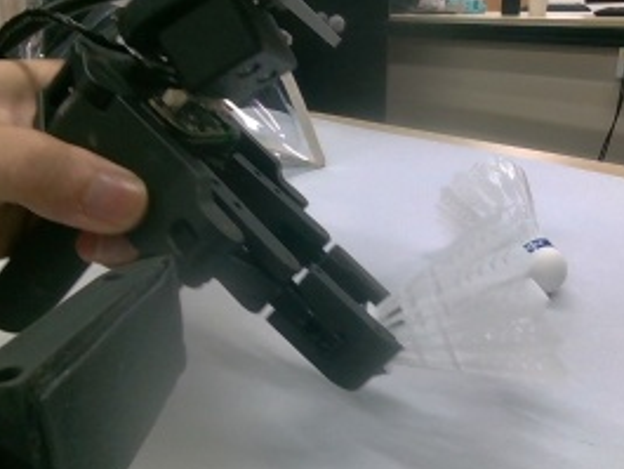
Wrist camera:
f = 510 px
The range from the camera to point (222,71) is 0.166m.
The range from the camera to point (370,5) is 1.196m.
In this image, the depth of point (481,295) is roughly 0.164m.
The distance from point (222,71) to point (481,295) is 0.110m.
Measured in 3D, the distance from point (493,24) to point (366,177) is 1.209m.
